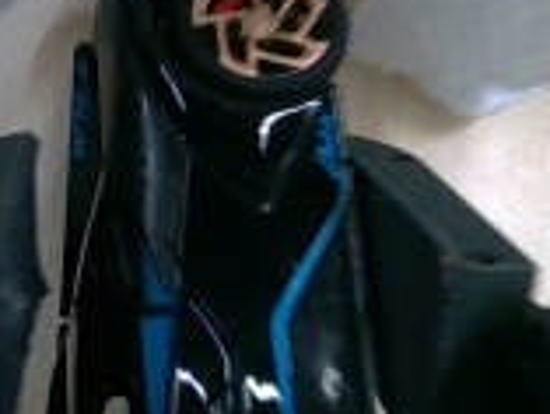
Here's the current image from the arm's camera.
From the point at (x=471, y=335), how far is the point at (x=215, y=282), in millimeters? Roughly 24 millimeters.
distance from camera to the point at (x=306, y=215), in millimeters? Roughly 85 millimeters.
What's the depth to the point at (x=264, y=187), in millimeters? Roughly 84 millimeters.
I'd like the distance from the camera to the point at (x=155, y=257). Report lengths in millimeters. Roughly 80 millimeters.
